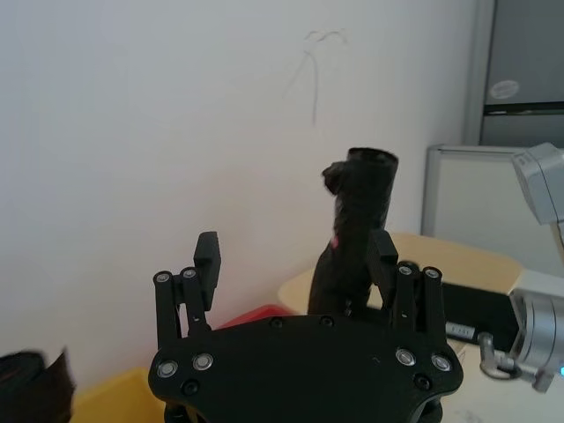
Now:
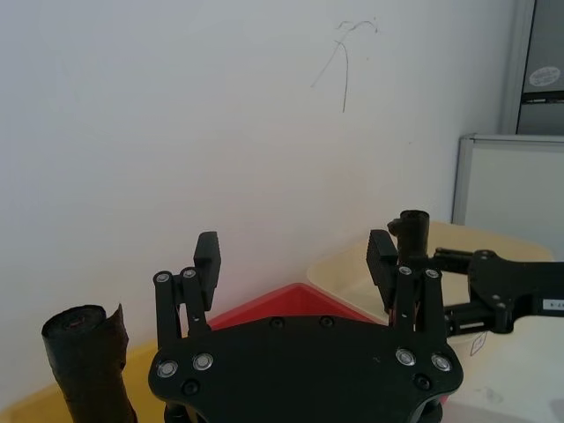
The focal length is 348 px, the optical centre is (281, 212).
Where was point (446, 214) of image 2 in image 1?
[416, 225]
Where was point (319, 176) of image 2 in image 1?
[289, 190]
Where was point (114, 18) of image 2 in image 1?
[56, 20]
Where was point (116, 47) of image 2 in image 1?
[60, 52]
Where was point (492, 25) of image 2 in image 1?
[454, 40]
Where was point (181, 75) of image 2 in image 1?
[138, 85]
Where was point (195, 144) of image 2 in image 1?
[154, 160]
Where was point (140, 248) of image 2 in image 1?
[92, 276]
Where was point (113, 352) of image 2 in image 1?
[54, 407]
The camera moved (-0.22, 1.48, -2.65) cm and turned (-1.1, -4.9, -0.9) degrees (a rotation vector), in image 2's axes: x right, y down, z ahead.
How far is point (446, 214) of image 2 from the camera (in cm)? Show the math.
Match in image 1: (416, 225)
Lens distortion: small
Corrected for the turn = (416, 225) rotated by (1.1, 4.9, 0.9) degrees = (451, 221)
Parallax in y = 221 - 214 = 7 px, too small to triangulate
Depth ~ 81.3 cm
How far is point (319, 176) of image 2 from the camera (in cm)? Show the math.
Match in image 1: (289, 190)
Lens distortion: small
Corrected for the turn = (289, 190) rotated by (1.1, 4.9, 0.9) degrees = (319, 183)
Parallax in y = 183 - 176 = 7 px, too small to triangulate
Depth ~ 57.0 cm
